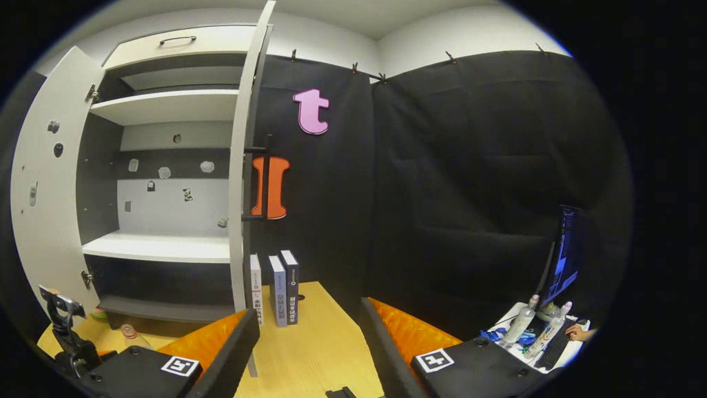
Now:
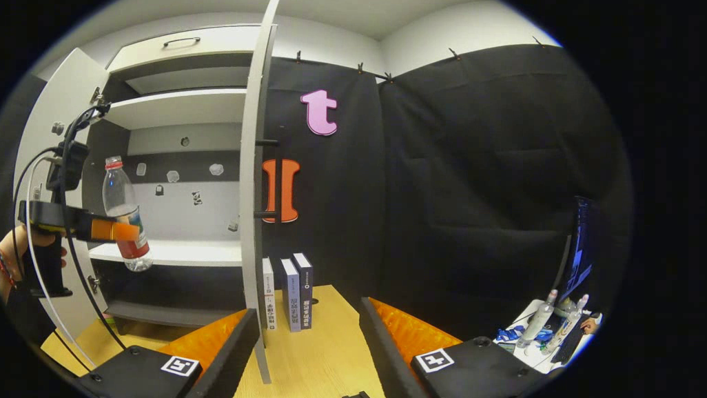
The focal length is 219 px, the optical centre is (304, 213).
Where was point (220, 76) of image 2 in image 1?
[214, 74]
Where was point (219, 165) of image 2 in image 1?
[210, 162]
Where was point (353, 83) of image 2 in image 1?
[346, 83]
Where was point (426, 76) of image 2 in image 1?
[420, 78]
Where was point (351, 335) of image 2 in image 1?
[336, 331]
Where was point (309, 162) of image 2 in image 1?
[298, 160]
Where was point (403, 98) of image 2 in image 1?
[396, 100]
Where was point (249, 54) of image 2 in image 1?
[243, 54]
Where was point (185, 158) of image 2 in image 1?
[176, 155]
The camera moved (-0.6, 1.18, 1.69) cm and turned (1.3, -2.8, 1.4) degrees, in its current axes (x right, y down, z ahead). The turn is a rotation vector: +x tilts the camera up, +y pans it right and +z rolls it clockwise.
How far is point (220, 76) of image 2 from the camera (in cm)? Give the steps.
In image 1: (214, 74)
Lens distortion: too large to triangulate
Estimated depth ≈ 53.4 cm
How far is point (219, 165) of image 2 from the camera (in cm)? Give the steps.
In image 1: (210, 162)
Lens distortion: too large to triangulate
Estimated depth ≈ 67.0 cm
